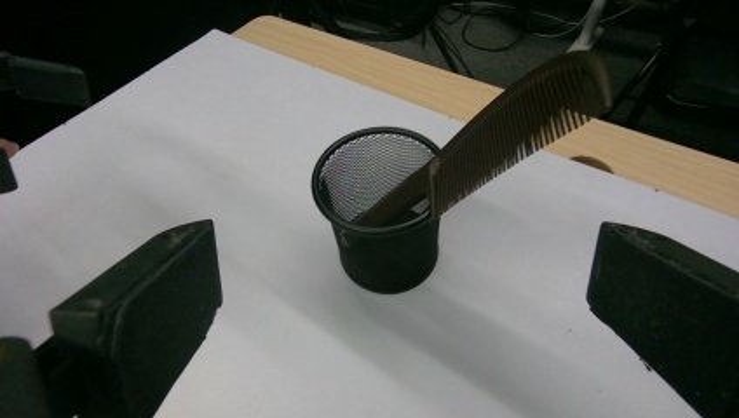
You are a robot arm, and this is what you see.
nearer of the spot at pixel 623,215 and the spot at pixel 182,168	the spot at pixel 623,215
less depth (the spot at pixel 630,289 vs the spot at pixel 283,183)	the spot at pixel 630,289
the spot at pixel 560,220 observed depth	324 millimetres
